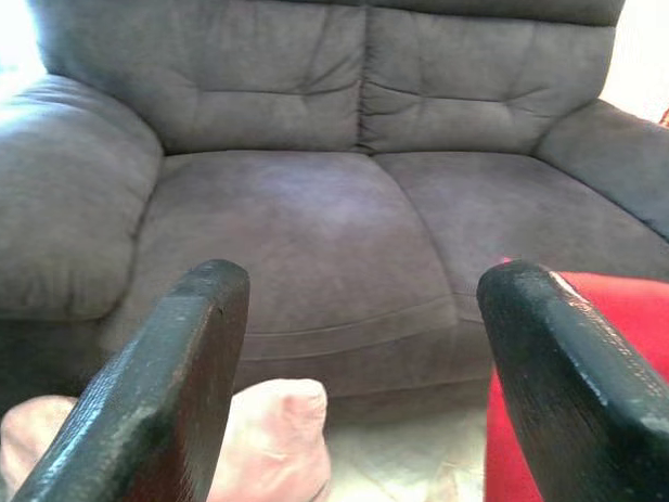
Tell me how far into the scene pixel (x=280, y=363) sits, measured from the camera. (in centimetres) 58.4 cm
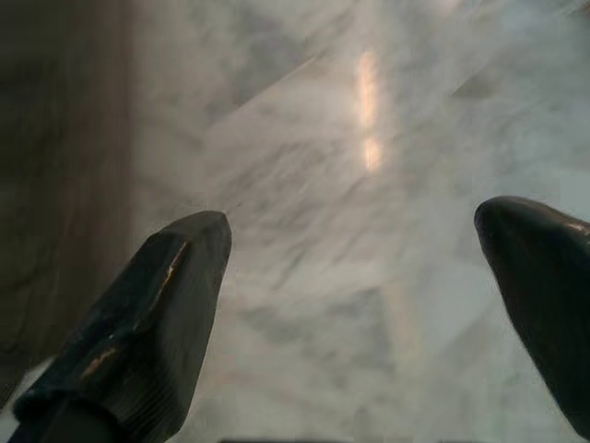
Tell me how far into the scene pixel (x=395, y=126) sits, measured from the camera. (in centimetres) 86.2 cm
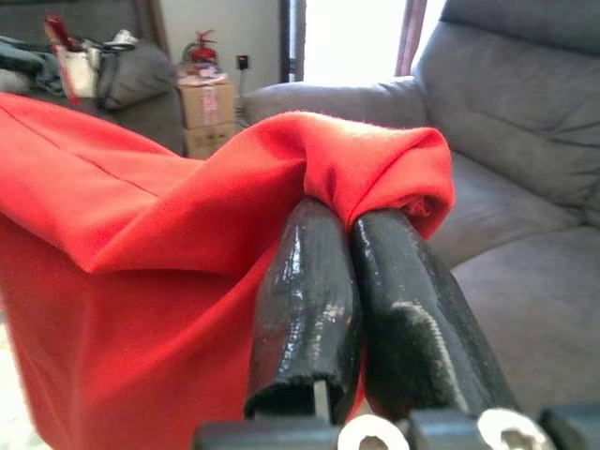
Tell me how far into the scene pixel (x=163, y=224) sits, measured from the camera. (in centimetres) 9.3 cm
